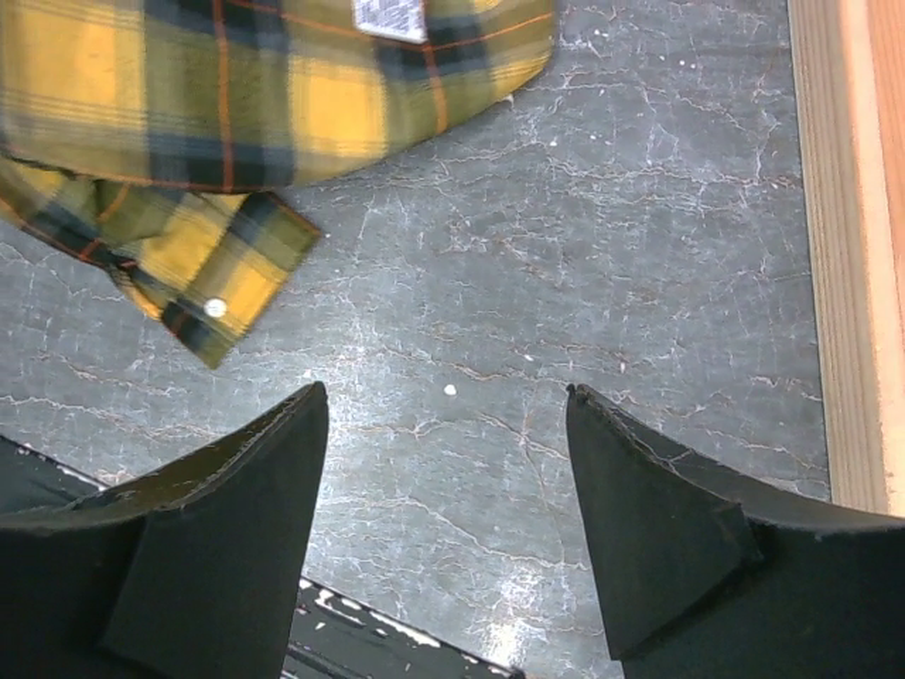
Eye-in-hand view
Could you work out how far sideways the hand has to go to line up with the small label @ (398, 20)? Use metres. Left 0.032m.
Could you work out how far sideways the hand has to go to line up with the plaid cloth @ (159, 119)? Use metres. Left 0.162m.
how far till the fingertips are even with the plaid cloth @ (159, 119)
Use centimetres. 21.0cm.
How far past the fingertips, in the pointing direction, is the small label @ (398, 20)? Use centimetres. 29.8cm.
